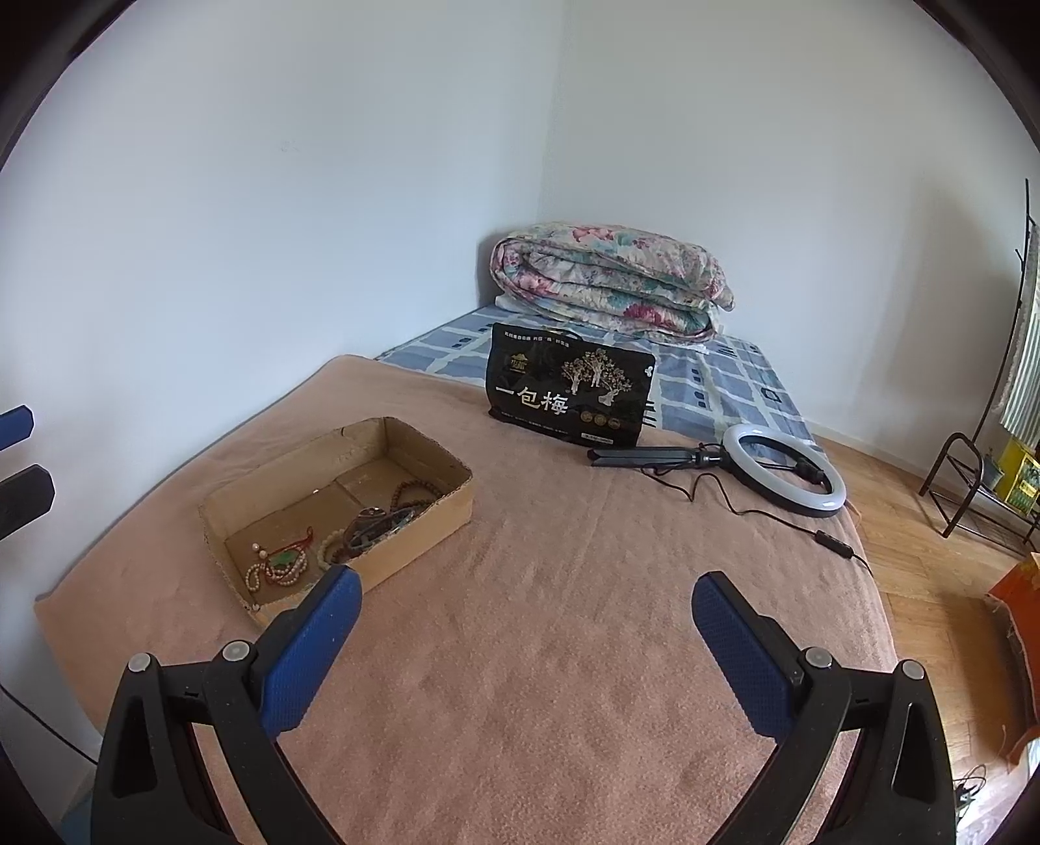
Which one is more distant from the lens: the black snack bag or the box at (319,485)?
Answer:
the black snack bag
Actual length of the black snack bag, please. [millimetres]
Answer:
236 millimeters
